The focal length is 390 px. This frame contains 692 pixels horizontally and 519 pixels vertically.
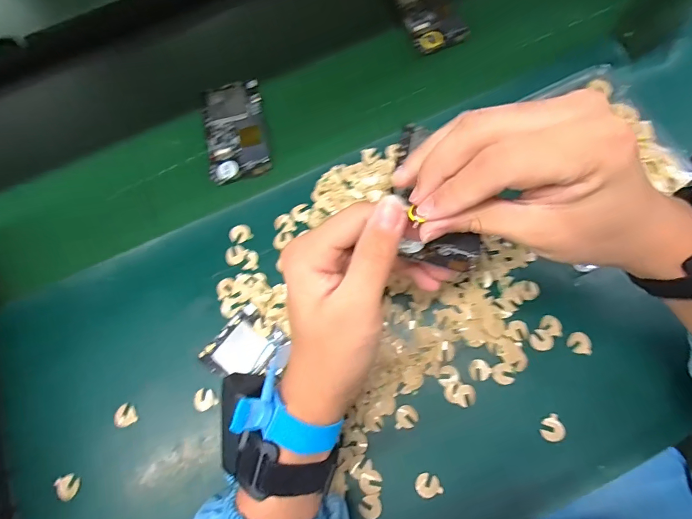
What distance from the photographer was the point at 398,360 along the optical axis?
13.14 inches

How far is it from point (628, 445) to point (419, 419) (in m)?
0.169

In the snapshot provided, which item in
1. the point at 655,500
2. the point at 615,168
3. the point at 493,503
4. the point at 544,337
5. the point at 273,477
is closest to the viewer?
the point at 615,168

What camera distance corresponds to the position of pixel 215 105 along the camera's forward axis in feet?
1.412

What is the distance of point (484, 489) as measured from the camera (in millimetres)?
304

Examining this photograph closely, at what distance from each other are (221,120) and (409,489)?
1.302ft

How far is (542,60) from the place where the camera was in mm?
439

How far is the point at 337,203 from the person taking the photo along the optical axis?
38.1 centimetres

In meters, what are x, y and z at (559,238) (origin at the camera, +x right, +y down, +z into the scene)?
(0.114, -0.011, 0.205)

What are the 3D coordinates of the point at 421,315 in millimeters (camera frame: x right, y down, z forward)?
(68, 51, 347)

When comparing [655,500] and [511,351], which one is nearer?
[511,351]

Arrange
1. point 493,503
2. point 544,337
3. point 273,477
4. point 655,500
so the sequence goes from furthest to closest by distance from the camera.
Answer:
1. point 655,500
2. point 544,337
3. point 493,503
4. point 273,477

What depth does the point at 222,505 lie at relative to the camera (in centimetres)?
26.2

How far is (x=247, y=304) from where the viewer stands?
36.1cm

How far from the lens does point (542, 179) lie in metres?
0.176

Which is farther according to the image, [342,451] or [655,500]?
[655,500]

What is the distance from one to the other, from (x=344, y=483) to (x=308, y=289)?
0.608 ft

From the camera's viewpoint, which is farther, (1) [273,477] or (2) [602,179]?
(1) [273,477]

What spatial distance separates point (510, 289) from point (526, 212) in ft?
0.536

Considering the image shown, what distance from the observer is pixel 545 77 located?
443 mm

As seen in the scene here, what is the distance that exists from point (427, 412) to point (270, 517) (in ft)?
0.478

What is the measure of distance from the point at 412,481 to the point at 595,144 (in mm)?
275

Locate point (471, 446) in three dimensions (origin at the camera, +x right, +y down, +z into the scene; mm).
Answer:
(102, 151, 313)
